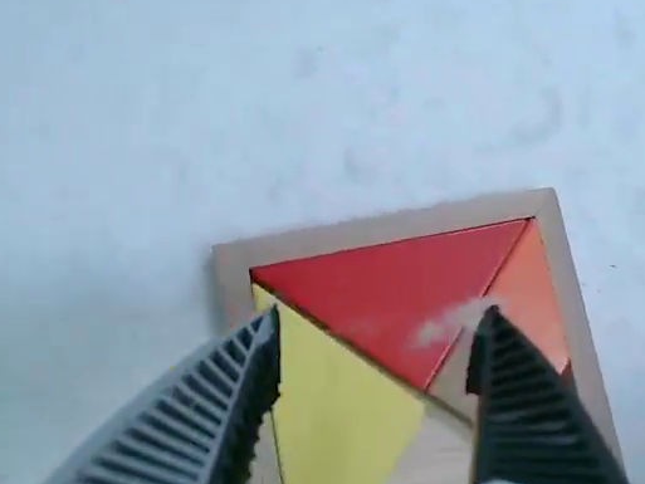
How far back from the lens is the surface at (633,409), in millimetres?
Approximately 195 millimetres

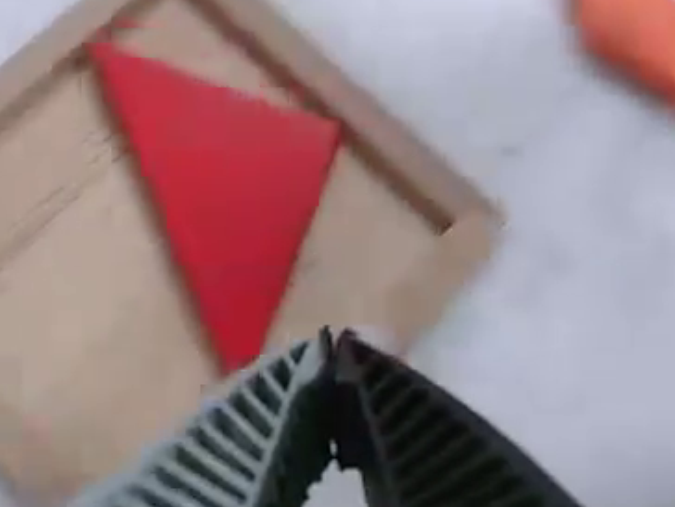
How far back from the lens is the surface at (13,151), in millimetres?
Approximately 193 millimetres

